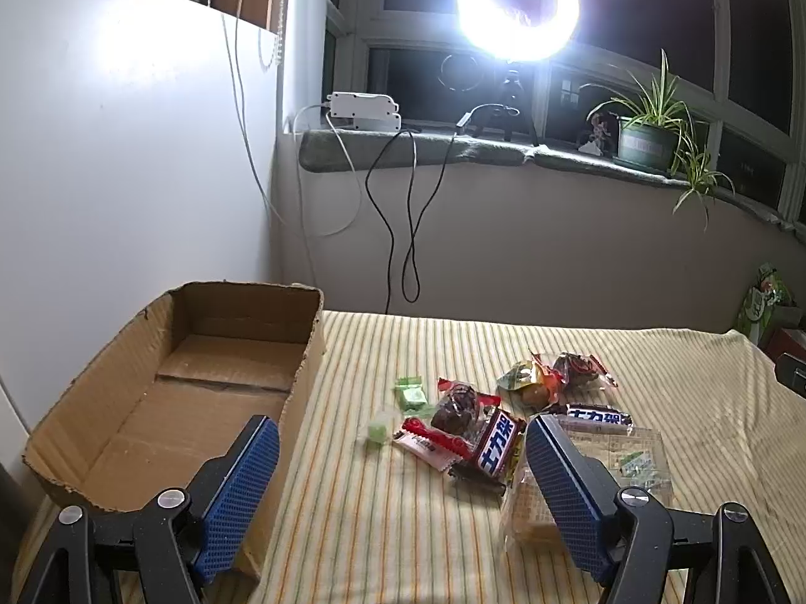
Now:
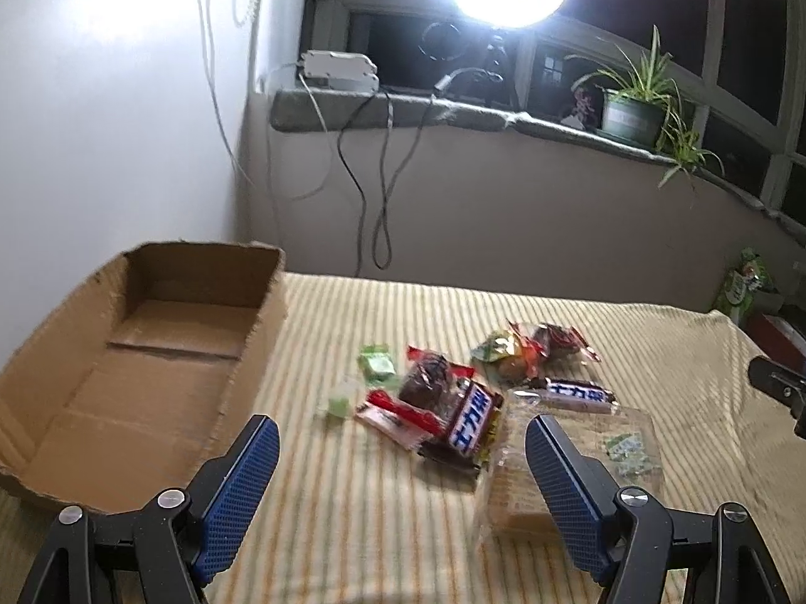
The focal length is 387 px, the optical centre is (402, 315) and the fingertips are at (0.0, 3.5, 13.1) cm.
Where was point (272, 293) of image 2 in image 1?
[315, 332]
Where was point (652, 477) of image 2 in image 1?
[662, 490]
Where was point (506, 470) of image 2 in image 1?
[527, 487]
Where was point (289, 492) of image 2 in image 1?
[333, 509]
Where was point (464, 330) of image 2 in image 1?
[491, 362]
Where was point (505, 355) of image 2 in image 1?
[528, 384]
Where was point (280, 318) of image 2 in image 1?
[319, 353]
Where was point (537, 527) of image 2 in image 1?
[554, 536]
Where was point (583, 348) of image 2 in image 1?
[601, 374]
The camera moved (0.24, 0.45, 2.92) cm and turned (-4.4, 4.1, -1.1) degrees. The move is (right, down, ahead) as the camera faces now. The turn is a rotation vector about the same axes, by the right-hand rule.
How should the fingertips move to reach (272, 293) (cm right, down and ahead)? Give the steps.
Match in image 1: (315, 332)
Lens distortion: too large to triangulate
Depth by eye: about 26.4 cm
Right of the camera: about -9.3 cm
Down from the camera: about -1.5 cm
Offset = (right, down, depth) - fingertips = (-9.3, -1.5, 26.4) - (0.0, 3.5, 13.1) = (-9.3, -5.0, 13.3) cm
Would the fingertips close on that exact spot? no
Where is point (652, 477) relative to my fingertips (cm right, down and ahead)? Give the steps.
Match in image 1: (662, 490)
Lens distortion: too large to triangulate
Depth by eye: about 18.4 cm
Right of the camera: about 15.2 cm
Down from the camera: about 9.9 cm
Offset = (right, down, depth) - fingertips = (15.2, 9.9, 18.4) - (0.0, 3.5, 13.1) = (15.2, 6.4, 5.3) cm
Would the fingertips close on that exact spot? no
